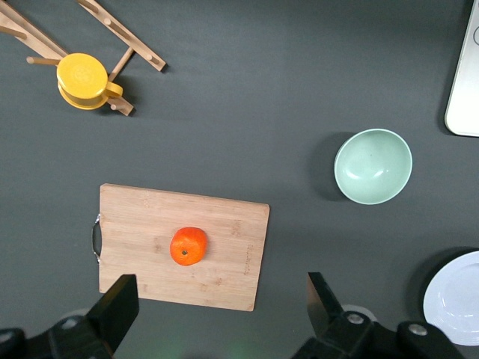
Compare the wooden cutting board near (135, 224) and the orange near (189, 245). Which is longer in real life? the wooden cutting board
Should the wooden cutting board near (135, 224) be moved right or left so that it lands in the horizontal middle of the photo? right
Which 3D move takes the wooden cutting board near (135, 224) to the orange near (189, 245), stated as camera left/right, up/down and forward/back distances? right by 4.7 inches, down by 1.3 inches and back by 2.0 inches
